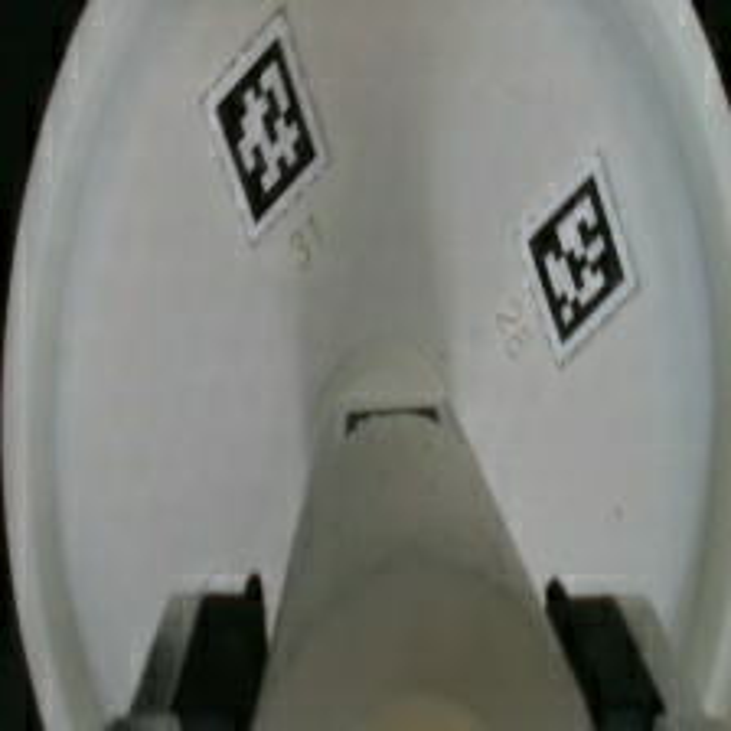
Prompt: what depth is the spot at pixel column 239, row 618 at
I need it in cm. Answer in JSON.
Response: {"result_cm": 8.2}

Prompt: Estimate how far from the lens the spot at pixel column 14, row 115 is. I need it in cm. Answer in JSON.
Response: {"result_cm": 14.2}

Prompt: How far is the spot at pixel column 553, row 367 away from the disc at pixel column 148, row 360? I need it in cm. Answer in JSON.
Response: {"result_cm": 11.7}

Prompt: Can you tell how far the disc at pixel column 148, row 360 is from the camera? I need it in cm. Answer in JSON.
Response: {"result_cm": 14.8}

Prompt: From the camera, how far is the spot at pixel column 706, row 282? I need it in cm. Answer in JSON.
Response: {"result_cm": 14.6}

